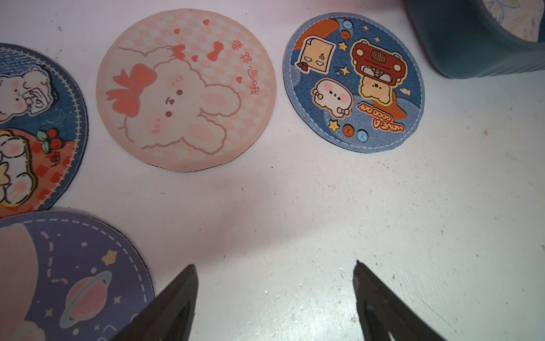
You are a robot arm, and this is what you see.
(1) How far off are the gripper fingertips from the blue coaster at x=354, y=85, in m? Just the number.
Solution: 0.221
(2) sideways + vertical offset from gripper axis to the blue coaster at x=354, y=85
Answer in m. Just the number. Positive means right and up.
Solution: [0.100, 0.066]
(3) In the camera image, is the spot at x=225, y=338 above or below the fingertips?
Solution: below
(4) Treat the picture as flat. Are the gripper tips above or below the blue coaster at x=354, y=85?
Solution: below
